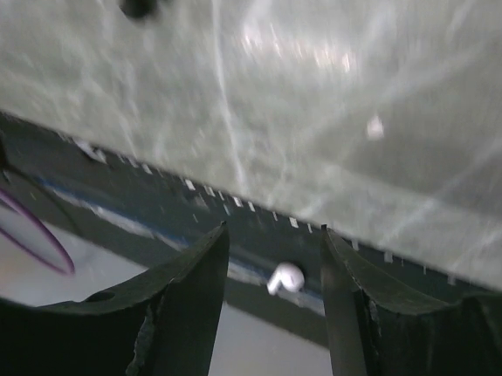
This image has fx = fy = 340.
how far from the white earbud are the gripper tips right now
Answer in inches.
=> 4.0 inches.
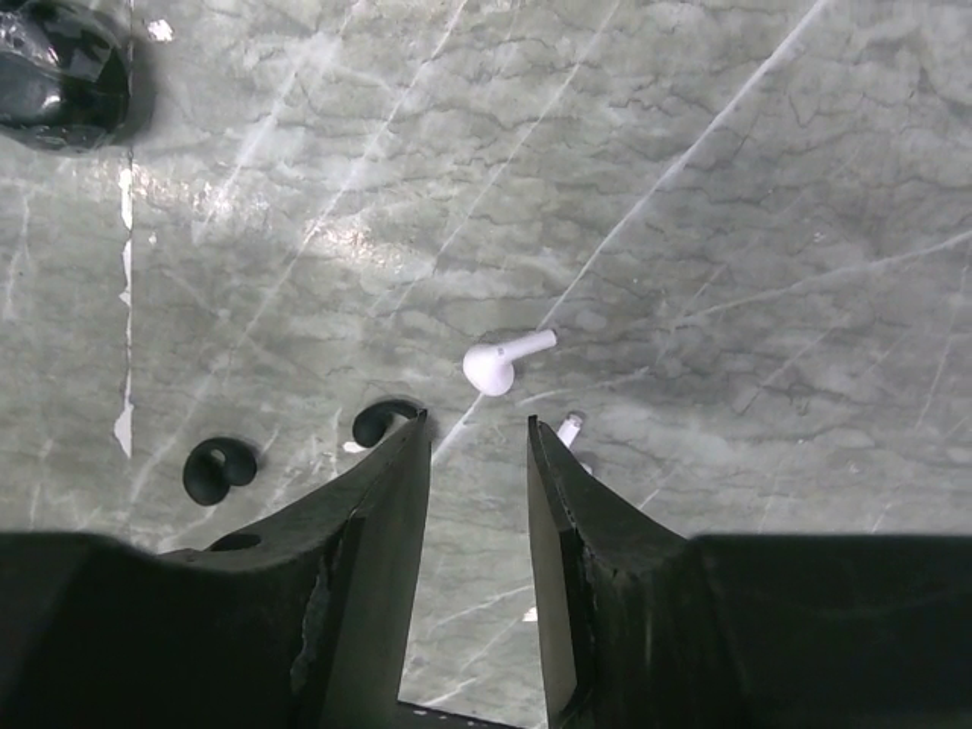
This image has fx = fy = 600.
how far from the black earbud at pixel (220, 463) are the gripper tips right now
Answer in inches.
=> 4.8 inches.
